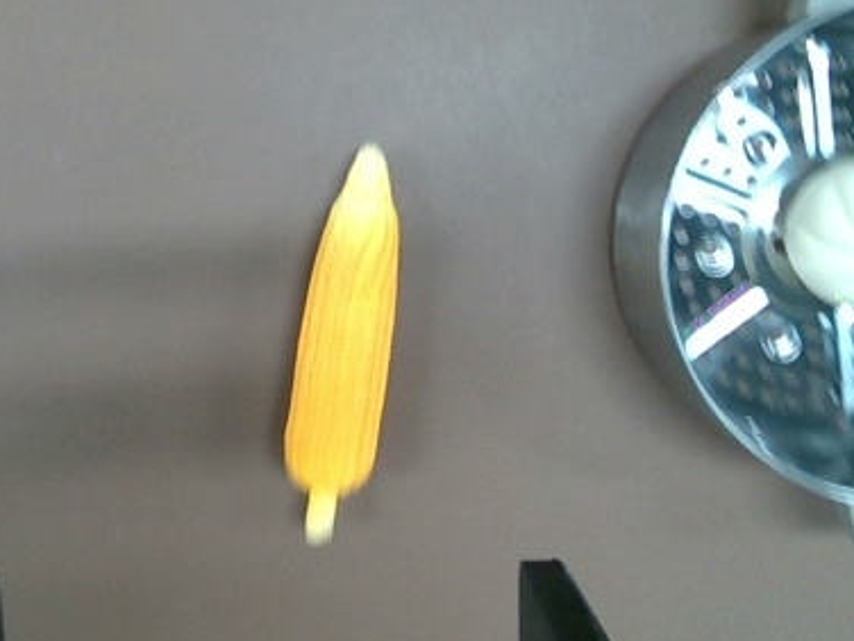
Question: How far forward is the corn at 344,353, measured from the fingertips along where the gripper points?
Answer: about 27.9 cm

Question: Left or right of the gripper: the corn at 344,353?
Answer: right

